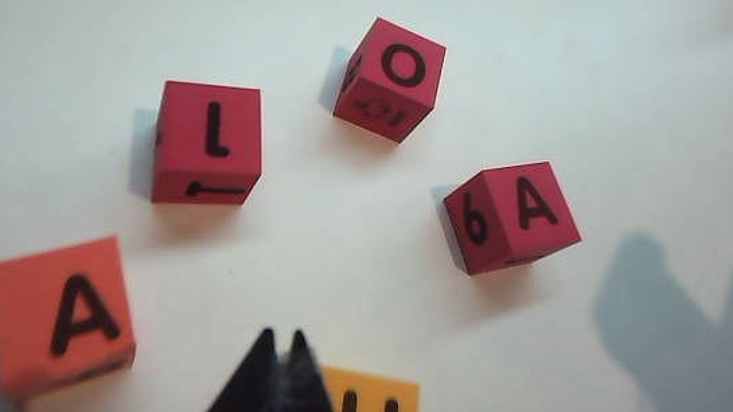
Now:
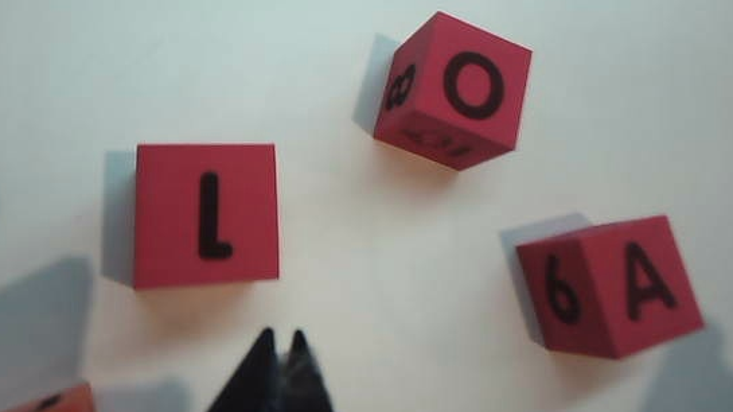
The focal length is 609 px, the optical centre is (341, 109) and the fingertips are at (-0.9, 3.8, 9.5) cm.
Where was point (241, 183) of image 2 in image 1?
[236, 111]
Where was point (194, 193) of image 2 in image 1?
[203, 113]
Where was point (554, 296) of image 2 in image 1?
[470, 226]
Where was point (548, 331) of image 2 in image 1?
[467, 257]
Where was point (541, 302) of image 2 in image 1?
[461, 234]
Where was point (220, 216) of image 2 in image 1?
[221, 130]
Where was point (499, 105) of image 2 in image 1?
[422, 79]
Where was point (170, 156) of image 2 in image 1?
[187, 89]
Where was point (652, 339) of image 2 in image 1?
[540, 247]
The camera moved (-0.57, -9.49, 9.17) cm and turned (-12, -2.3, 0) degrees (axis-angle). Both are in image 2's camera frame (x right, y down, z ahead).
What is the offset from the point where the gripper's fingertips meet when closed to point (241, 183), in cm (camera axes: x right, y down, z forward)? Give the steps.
Same point in image 1: (236, 111)
Lens distortion: small
With the camera's turn undone = (236, 111) rotated by (12, 2.3, 0) degrees = (259, -18)
Parallax in y = -18 - 183 = -201 px
Pixels from centre = -18 - 109 = -127 px
Depth = (focal length * move down - pixels from centre * move ahead) / parallax = (609 * (-9.49) - (-127) * 9.17) / (-201) = (-5779.41 - (-1164.59)) / (-201) = -4614.82 / (-201) = 23.0 cm
Right of the camera = (x - centre x) * depth / focal length = (241 - 341) * 23.0 / 609 = -3.8 cm
Down from the camera = (y - centre y) * depth / focal length = (183 - 109) * 23.0 / 609 = 2.8 cm
From the fingertips = (right, down, depth) - fingertips = (-3.8, 2.8, 23.0) - (-0.9, 3.8, 9.5) = (-2.9, -1.0, 13.5) cm
Between the fingers? no
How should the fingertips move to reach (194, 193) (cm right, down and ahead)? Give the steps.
Same point in image 1: (203, 113)
Lens distortion: small
With the camera's turn undone = (203, 113) rotated by (12, 2.3, 0) degrees = (226, -16)
Parallax in y = -16 - 193 = -209 px
Pixels from centre = -16 - 109 = -125 px
Depth = (focal length * move down - pixels from centre * move ahead) / parallax = (609 * (-9.49) - (-125) * 9.17) / (-209) = (-5779.41 - (-1146.25)) / (-209) = -4633.16 / (-209) = 22.2 cm
Right of the camera = (x - centre x) * depth / focal length = (194 - 341) * 22.2 / 609 = -5.4 cm
Down from the camera = (y - centre y) * depth / focal length = (193 - 109) * 22.2 / 609 = 3.1 cm
From the fingertips = (right, down, depth) - fingertips = (-5.4, 3.1, 22.2) - (-0.9, 3.8, 9.5) = (-4.5, -0.7, 12.7) cm
Between the fingers? no
